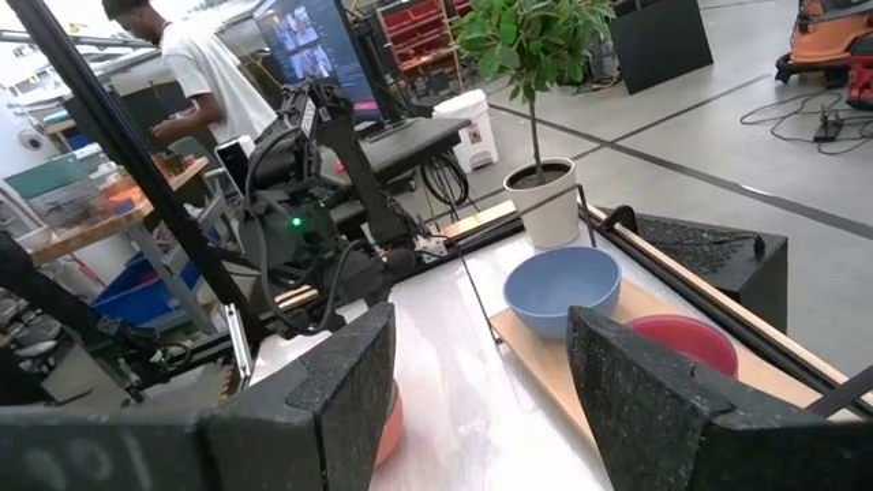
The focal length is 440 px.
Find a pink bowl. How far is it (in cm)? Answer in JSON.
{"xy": [679, 333], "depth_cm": 45.8}
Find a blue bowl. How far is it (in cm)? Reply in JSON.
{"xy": [568, 277], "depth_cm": 62.3}
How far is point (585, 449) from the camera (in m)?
0.49
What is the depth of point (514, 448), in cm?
51.9
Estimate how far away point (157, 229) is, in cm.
268.3
